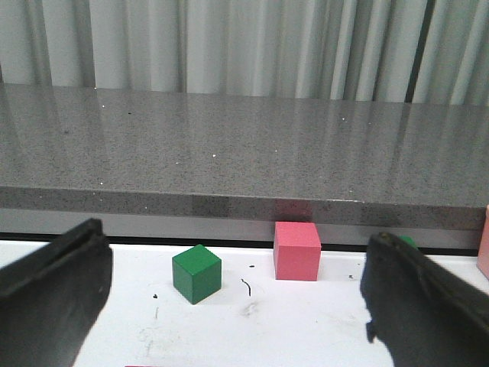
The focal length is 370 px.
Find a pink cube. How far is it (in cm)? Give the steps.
Pixel: (296, 244)
Endpoints: (297, 222), (297, 280)
Apparent size = 280 - 222 = 58 px
True size ~ 8.1 cm
Depth = focal length * true size / apparent size = 370 * 8.1 / 58 = 51.7 cm
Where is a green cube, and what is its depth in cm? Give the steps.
Pixel: (195, 267)
Endpoints: (184, 252), (210, 294)
Apparent size = sqrt((210 - 184)**2 + (294 - 252)**2) = 49 px
True size ~ 6.5 cm
Depth = focal length * true size / apparent size = 370 * 6.5 / 49 = 49.1 cm
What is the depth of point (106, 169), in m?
0.62
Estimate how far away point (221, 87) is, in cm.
112.8
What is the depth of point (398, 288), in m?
0.09
